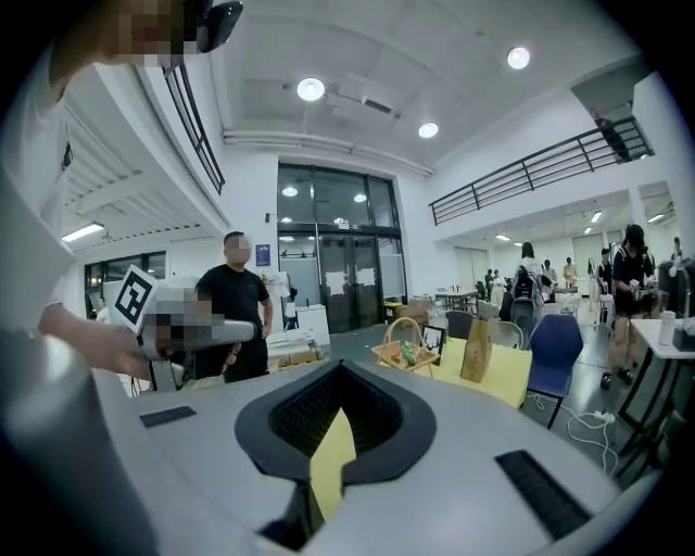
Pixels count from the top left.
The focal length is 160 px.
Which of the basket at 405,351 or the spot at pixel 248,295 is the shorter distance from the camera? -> the basket at 405,351
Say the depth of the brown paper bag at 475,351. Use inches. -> 21.6 inches
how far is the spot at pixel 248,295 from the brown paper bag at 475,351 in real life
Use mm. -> 1359 millimeters
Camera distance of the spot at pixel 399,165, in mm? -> 4258 millimeters
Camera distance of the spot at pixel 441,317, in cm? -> 82.4 centimeters
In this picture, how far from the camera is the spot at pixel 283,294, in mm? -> 2939 millimeters
